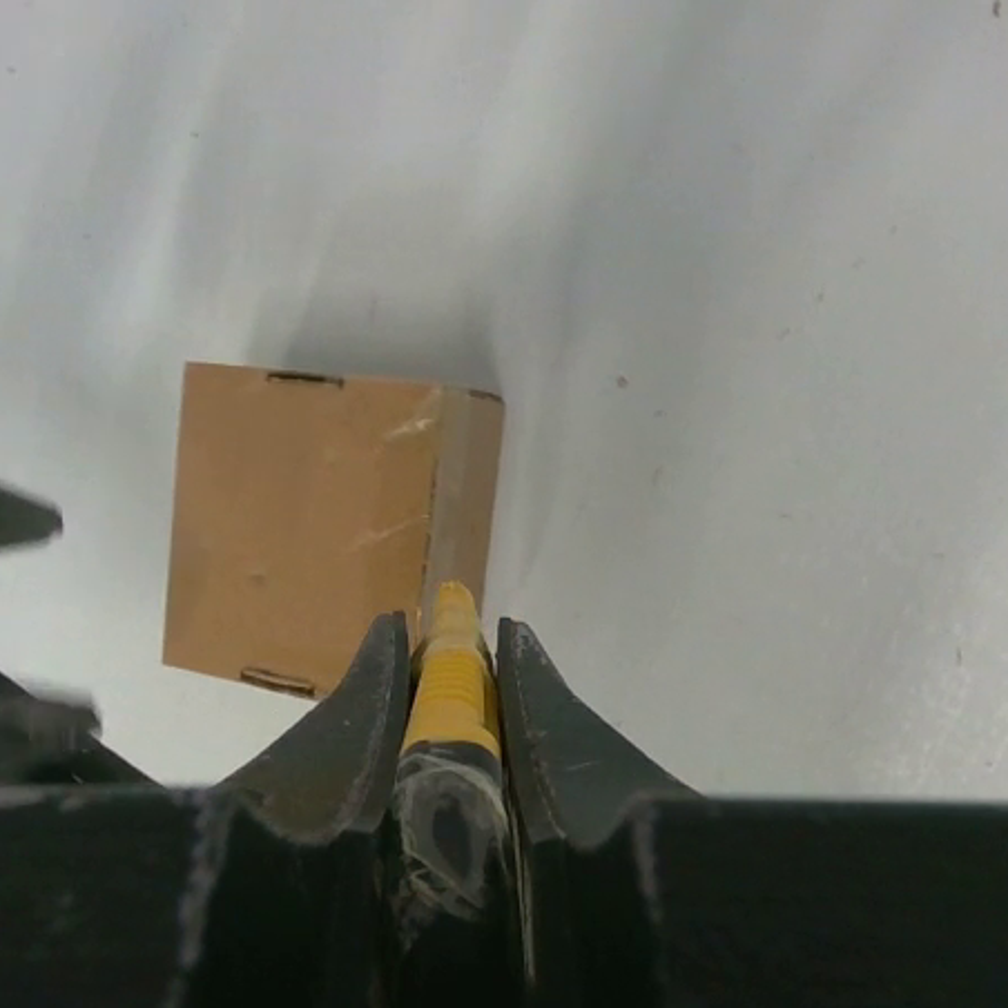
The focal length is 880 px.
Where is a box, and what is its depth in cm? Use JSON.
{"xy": [331, 496], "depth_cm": 29.4}
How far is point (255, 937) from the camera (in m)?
0.05
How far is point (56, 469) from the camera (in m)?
0.41
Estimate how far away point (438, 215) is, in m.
0.34
